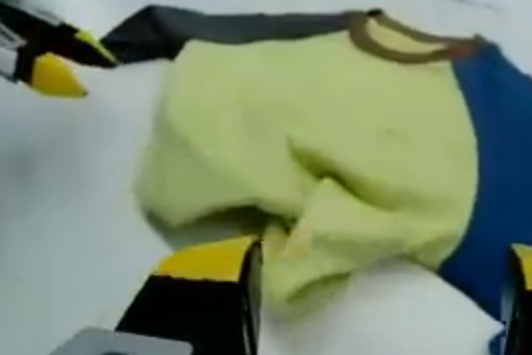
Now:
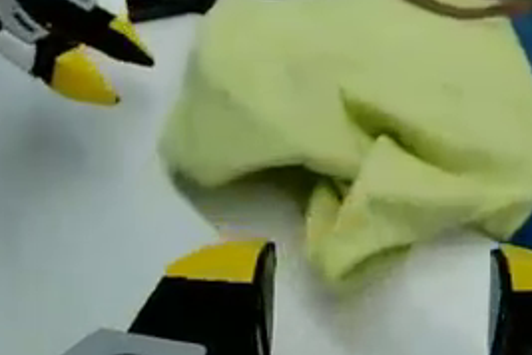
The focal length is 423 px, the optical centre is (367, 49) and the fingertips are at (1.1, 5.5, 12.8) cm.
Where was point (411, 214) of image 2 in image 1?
[350, 248]
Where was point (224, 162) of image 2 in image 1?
[188, 204]
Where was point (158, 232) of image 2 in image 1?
[133, 262]
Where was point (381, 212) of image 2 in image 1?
[323, 247]
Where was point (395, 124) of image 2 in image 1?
[337, 168]
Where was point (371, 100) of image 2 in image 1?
[317, 147]
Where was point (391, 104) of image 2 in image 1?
[335, 151]
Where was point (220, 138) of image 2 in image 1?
[184, 182]
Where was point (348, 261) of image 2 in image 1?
[292, 286]
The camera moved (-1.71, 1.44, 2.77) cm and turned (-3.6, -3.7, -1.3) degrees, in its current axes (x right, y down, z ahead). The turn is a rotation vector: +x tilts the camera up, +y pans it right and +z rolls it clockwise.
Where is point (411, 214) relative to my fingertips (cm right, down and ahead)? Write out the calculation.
Match in image 1: (350, 248)
Lens distortion: too large to triangulate
Depth ≈ 16.2 cm
Right of the camera ≈ 1.8 cm
Down from the camera ≈ 6.7 cm
From the fingertips = (right, down, depth) - fingertips = (1.8, 6.7, 16.2) - (1.1, 5.5, 12.8) = (0.7, 1.2, 3.4) cm
Between the fingers? no
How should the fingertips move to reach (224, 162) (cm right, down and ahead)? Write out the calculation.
Match in image 1: (188, 204)
Lens distortion: too large to triangulate
Depth ≈ 18.8 cm
Right of the camera ≈ -6.8 cm
Down from the camera ≈ 5.4 cm
From the fingertips = (right, down, depth) - fingertips = (-6.8, 5.4, 18.8) - (1.1, 5.5, 12.8) = (-7.9, -0.1, 6.0) cm
Between the fingers? no
